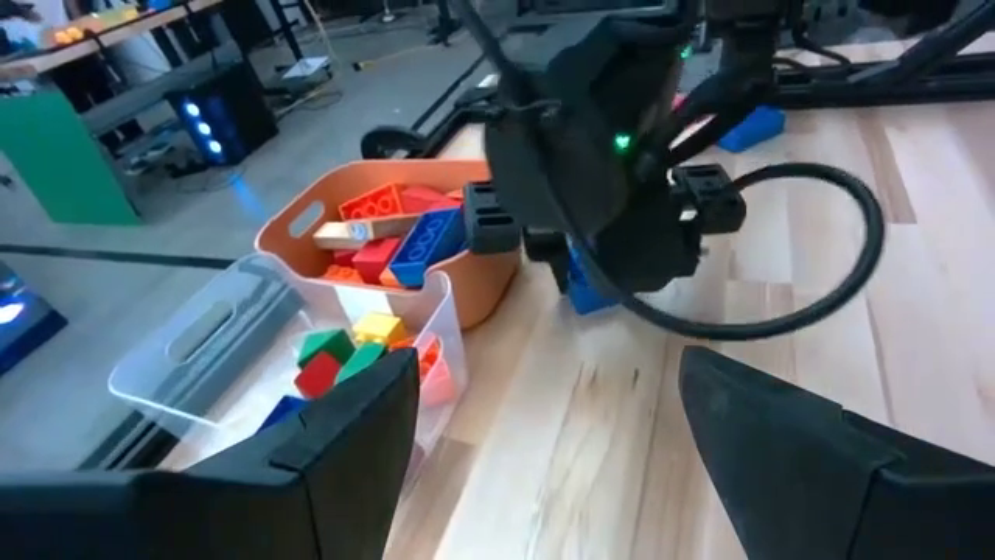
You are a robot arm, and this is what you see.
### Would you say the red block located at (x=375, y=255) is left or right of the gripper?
left

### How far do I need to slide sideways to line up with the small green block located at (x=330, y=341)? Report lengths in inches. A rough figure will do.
5 left

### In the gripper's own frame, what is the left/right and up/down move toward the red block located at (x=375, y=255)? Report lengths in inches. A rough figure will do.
4 left and 2 down

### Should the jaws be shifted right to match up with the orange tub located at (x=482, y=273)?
no

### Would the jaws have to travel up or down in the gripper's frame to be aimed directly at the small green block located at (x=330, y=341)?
down

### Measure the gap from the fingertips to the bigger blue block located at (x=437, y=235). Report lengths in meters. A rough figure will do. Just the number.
0.27

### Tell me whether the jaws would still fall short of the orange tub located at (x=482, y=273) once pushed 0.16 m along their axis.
yes

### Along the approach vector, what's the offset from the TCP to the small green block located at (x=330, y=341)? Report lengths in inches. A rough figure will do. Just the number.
9

